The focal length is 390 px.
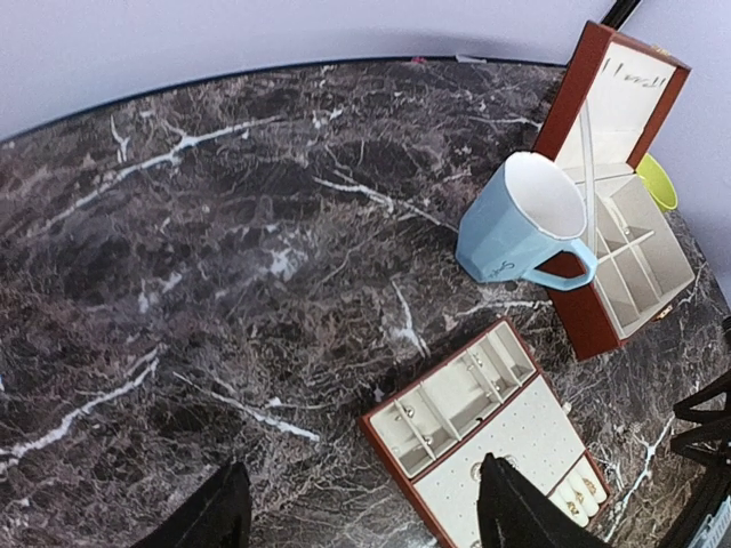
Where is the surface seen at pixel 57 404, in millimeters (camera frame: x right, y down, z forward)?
(-223, 97, 224)

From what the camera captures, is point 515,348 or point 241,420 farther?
point 515,348

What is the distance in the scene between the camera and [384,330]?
12.43 inches

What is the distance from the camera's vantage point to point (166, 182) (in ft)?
1.06

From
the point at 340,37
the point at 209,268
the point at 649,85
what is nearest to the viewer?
the point at 209,268

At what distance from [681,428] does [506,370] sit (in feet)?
1.04

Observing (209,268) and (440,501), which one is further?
(209,268)

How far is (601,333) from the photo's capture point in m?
0.32

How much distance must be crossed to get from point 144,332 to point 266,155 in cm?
19.9

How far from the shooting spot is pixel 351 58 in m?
0.48

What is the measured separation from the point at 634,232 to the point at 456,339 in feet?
1.14

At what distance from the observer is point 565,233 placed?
276 mm

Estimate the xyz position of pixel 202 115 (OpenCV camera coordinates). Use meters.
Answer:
(-0.158, -0.165, 0.363)

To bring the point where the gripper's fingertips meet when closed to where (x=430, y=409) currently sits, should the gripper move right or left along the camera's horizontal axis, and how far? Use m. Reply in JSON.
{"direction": "right", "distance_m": 0.054}

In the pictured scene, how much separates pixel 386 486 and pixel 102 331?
0.807 ft

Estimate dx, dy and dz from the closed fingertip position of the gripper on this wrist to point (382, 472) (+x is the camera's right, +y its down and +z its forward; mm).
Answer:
(17, 92, 175)

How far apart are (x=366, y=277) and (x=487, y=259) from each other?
0.10m

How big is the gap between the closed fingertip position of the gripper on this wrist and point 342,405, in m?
0.20

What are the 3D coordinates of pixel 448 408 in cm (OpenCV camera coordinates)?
(7.3, 10.5, 29.2)

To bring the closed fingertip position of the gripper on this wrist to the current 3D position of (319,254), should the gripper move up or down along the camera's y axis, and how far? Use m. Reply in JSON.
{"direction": "up", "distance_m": 0.072}

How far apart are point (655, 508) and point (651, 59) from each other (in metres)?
0.49

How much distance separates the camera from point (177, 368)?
0.26 meters

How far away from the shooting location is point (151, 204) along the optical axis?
1.016 feet

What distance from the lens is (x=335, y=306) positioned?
1.030ft

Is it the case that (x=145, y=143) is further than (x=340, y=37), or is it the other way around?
(x=340, y=37)

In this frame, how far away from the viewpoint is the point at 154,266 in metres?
0.29

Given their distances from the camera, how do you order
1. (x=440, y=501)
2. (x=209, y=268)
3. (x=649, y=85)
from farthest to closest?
1. (x=649, y=85)
2. (x=209, y=268)
3. (x=440, y=501)
